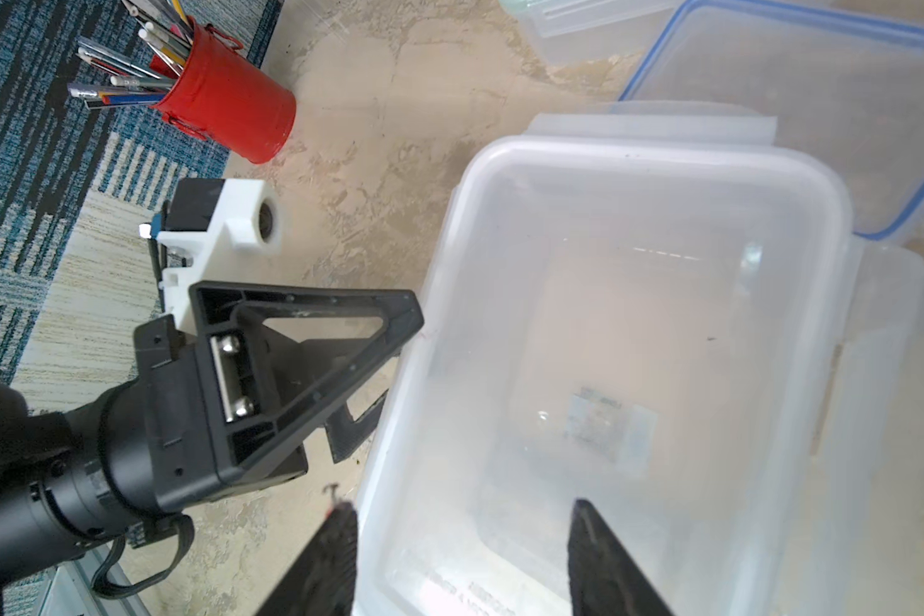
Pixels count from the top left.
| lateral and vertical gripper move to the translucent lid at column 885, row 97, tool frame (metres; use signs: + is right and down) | [0.216, -0.073] |
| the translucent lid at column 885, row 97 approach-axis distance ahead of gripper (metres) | 0.175 |
